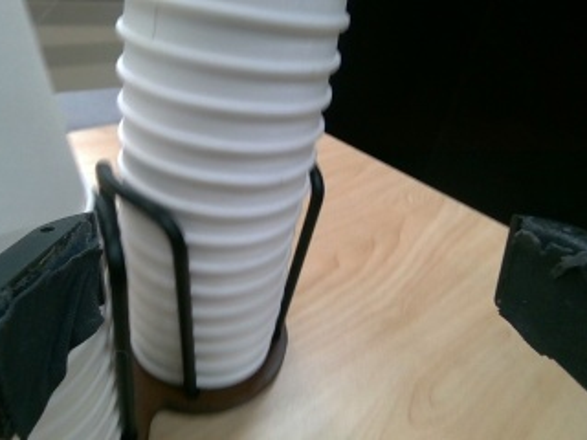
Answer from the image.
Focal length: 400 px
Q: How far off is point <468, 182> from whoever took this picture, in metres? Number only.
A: 1.096
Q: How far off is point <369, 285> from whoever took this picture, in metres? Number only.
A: 0.328
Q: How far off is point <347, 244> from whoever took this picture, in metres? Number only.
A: 0.368
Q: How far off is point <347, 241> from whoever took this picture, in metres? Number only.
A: 0.374
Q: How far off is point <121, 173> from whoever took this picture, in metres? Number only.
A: 0.160
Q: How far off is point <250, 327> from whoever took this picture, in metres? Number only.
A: 0.202
